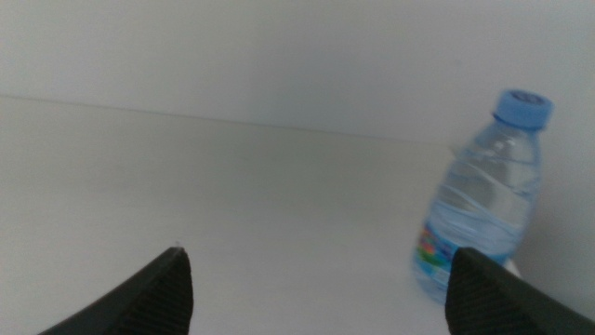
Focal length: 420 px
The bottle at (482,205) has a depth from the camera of 11.2 inches.
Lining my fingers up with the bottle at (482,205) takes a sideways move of 4.7 inches to the right.
